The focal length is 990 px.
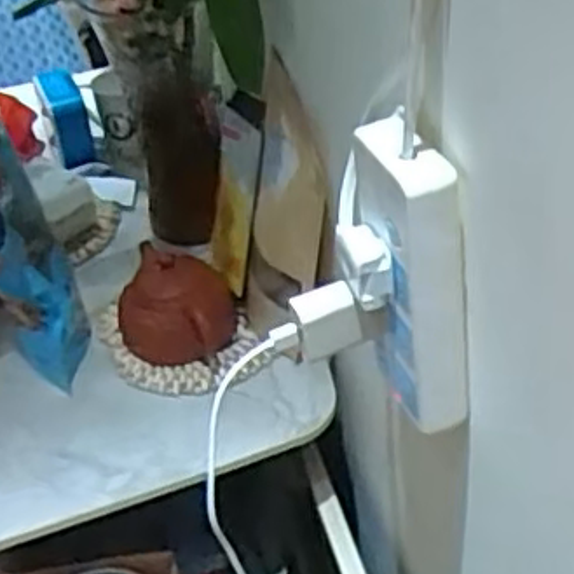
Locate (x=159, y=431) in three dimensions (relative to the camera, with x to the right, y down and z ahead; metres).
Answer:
(-0.113, 0.128, 0.898)

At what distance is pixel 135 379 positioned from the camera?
3.112 feet

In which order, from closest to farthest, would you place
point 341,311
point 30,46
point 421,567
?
point 341,311
point 421,567
point 30,46

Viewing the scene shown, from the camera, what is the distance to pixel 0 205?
0.832m

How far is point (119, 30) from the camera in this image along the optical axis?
916mm

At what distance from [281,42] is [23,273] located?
29.9 centimetres

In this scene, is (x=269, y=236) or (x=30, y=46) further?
(x=30, y=46)

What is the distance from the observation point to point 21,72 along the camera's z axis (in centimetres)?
145.4

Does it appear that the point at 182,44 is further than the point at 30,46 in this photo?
No

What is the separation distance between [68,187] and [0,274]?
210 millimetres

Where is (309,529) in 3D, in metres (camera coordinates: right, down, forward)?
(0.023, 0.241, 1.017)

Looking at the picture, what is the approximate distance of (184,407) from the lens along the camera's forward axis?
91.4 centimetres

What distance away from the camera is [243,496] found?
102.5 centimetres

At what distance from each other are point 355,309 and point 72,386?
438 mm

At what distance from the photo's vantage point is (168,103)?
97.0cm

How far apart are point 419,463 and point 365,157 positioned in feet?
1.334

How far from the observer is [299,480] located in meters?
1.000

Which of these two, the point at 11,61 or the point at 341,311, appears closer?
the point at 341,311

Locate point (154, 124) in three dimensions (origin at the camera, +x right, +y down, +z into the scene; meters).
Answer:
(-0.135, -0.165, 1.002)

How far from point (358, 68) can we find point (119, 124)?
0.472 meters

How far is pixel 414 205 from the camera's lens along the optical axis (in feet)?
1.661

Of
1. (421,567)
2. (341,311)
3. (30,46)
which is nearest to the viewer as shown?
(341,311)

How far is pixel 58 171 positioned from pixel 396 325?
60.5 cm
